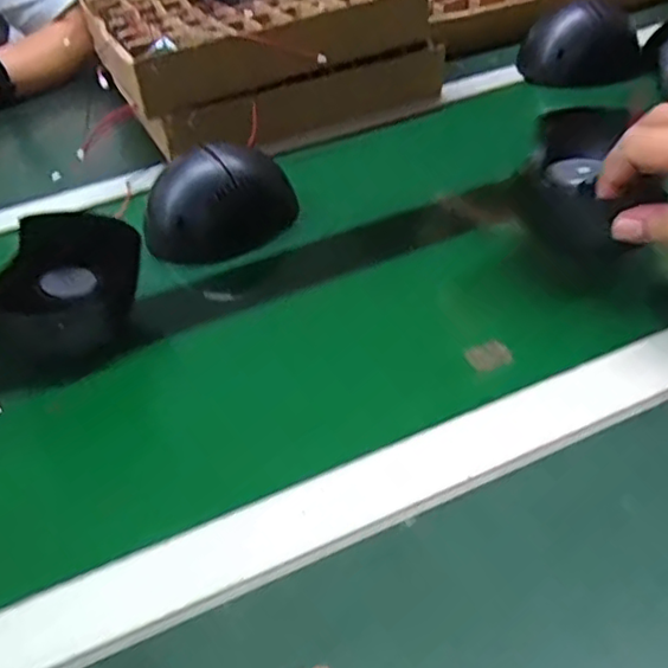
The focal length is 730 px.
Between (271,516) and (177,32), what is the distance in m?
0.530

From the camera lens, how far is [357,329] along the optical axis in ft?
1.917

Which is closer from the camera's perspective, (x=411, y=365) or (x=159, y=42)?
(x=411, y=365)

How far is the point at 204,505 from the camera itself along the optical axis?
0.557m

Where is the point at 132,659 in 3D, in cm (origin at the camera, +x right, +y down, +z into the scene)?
(-8.6, 13.9, 31.5)

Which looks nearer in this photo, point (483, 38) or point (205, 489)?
point (205, 489)

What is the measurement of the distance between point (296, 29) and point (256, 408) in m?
0.354

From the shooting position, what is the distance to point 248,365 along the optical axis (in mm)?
578

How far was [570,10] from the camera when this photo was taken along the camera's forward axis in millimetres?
766

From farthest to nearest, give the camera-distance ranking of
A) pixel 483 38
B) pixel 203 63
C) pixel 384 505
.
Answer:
1. pixel 483 38
2. pixel 203 63
3. pixel 384 505

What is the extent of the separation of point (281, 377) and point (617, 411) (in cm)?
27.1

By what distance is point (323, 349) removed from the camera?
0.585 metres

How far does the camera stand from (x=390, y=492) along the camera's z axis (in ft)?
1.217

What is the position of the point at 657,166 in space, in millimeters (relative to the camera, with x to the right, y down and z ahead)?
(168, -87, 378)

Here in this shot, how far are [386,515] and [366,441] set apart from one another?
0.731ft

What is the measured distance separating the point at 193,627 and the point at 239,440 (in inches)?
9.89

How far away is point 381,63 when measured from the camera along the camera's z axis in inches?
29.10

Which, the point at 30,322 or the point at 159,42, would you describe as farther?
the point at 159,42

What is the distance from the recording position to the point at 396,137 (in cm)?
77.9

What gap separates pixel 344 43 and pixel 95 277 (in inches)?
14.54

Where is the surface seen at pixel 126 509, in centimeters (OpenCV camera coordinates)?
(-15.1, 12.8, 53.3)

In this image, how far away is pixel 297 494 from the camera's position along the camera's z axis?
1.217 ft

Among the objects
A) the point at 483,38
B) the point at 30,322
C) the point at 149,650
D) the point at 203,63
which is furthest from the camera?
the point at 483,38
